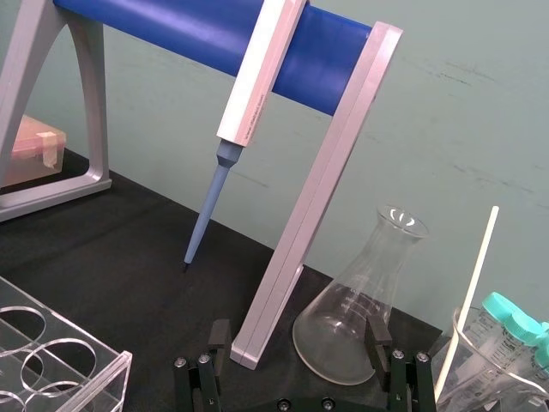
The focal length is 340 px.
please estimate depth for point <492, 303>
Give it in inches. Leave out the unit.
10.5
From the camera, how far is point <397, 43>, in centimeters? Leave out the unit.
23.5
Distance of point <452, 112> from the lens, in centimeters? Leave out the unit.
54.5
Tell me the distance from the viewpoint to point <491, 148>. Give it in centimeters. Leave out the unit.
54.4
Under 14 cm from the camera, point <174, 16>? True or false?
False
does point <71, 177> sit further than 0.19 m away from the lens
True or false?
True
